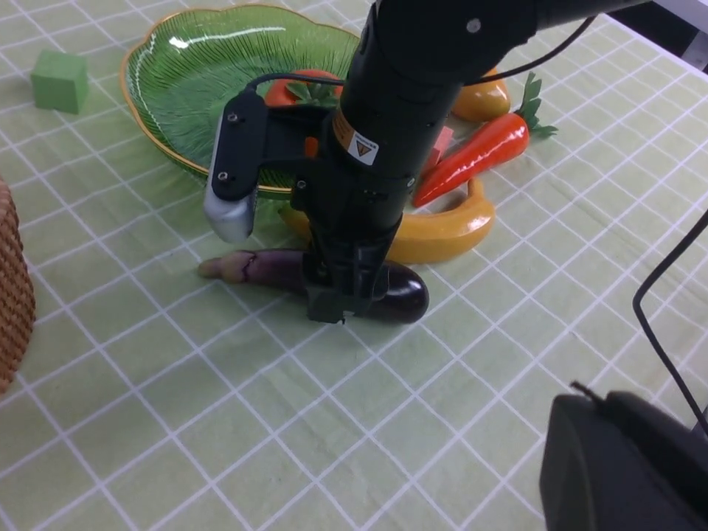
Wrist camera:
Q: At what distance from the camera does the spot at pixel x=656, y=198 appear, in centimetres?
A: Maybe 69.5 cm.
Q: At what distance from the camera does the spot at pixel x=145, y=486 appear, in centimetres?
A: Maybe 38.9 cm.
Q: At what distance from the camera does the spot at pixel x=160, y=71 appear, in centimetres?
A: Maybe 61.3 cm.
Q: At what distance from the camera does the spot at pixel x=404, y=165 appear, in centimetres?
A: Maybe 36.4 cm.
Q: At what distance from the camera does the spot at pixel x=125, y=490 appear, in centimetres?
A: Maybe 38.5 cm.
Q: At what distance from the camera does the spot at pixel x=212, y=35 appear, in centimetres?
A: Maybe 64.5 cm.
